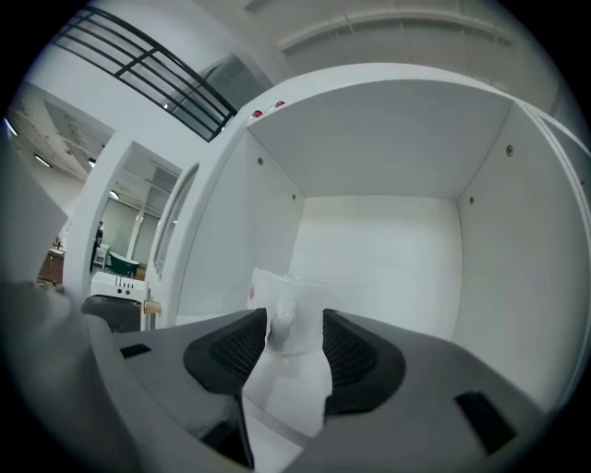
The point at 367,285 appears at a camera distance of 10.2 in.
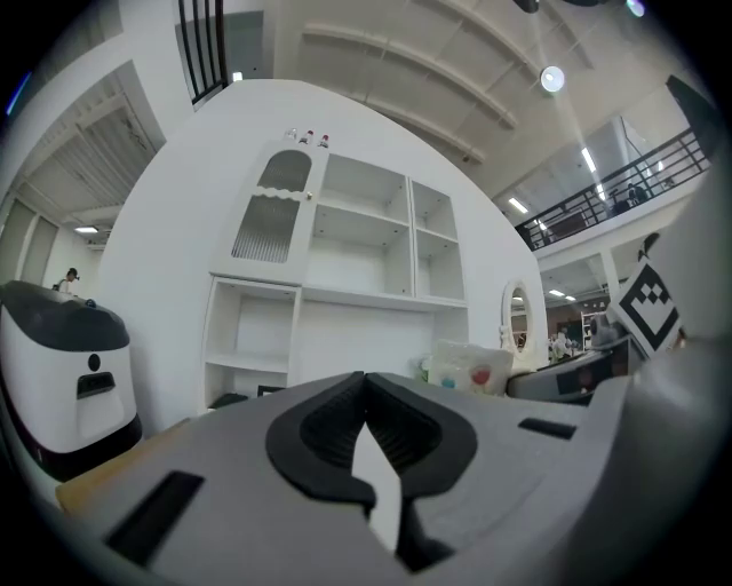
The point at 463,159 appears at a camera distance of 183.5 in.
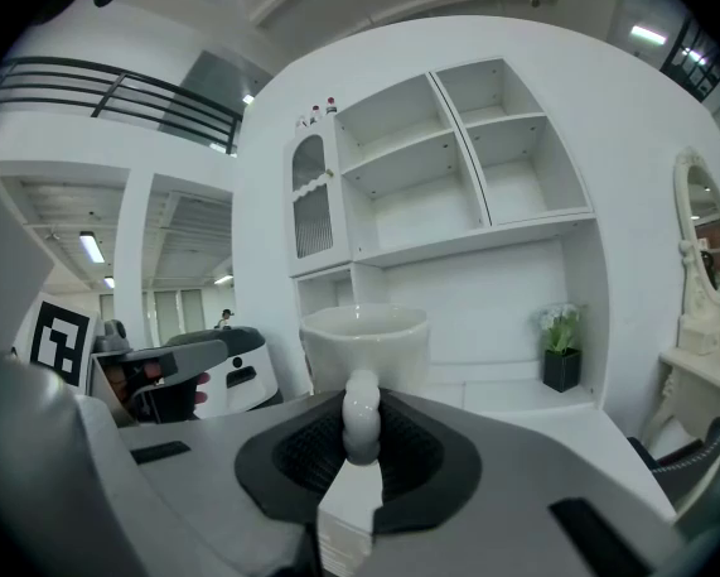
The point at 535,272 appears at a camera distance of 20.6 in.
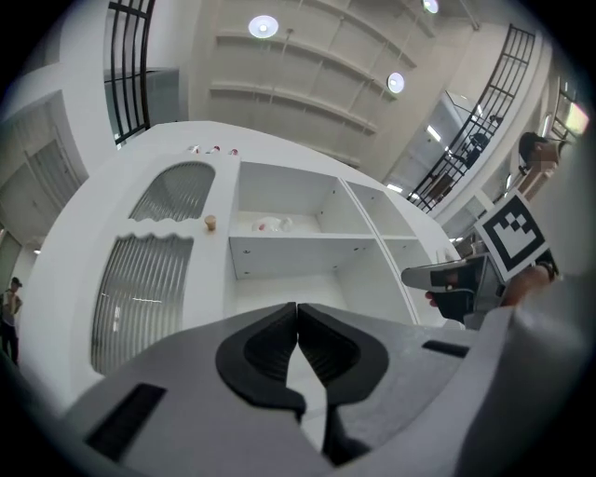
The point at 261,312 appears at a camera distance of 3.4 in.
